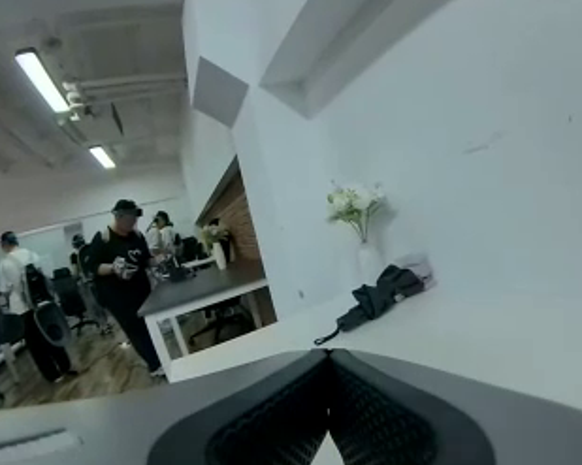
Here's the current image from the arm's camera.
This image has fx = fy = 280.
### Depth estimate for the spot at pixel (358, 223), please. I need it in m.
Roughly 0.704 m.

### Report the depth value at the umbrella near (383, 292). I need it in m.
About 0.559 m from the camera.

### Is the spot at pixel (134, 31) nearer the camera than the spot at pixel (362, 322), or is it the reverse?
That's the spot at pixel (362, 322).

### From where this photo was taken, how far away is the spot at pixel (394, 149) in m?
It's roughly 0.629 m from the lens.

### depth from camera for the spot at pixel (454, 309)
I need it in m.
About 0.471 m.

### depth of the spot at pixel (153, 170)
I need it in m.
That's 5.054 m.

